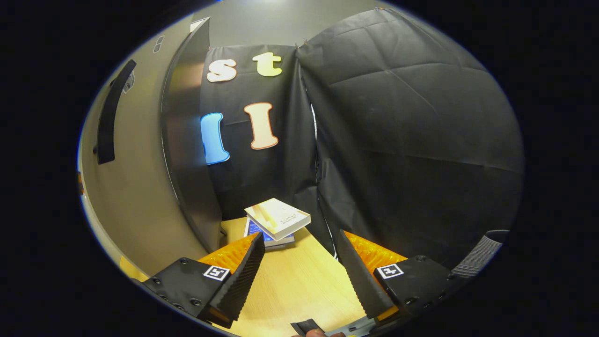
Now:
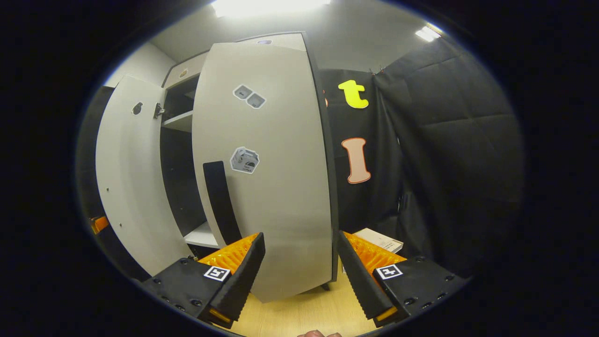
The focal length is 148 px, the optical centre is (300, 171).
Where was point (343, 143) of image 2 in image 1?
[246, 108]
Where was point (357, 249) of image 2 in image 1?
on the gripper
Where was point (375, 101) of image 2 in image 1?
[291, 70]
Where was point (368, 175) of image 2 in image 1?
[274, 140]
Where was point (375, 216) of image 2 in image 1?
[290, 186]
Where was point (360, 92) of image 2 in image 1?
[275, 62]
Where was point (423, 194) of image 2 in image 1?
[341, 158]
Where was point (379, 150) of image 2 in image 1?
[290, 115]
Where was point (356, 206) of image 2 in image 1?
[264, 175]
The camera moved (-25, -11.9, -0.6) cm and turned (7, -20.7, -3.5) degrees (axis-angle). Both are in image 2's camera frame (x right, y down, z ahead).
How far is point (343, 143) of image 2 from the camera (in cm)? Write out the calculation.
Same point in image 1: (246, 108)
Lens distortion: too large to triangulate
Estimated depth ≈ 82.4 cm
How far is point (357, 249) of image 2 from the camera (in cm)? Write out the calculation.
Same point in image 1: it moves with the camera, so can't triangulate
Estimated depth ≈ 9.9 cm
